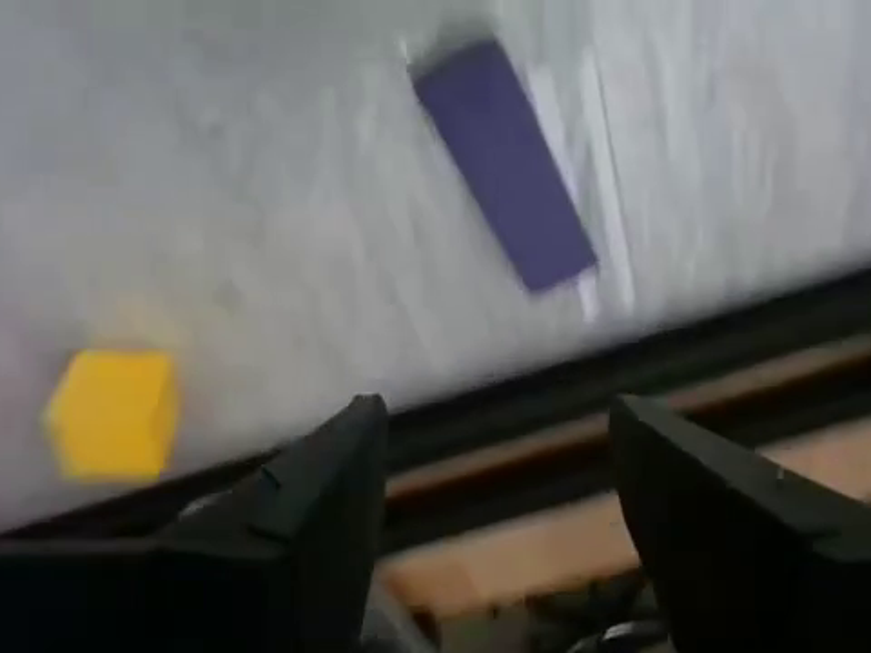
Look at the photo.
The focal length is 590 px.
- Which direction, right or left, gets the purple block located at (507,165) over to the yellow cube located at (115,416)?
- left
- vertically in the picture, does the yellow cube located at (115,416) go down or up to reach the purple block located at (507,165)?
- up
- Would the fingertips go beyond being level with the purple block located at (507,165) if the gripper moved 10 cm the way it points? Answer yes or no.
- yes
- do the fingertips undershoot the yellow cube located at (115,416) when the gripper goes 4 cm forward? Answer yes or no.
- yes
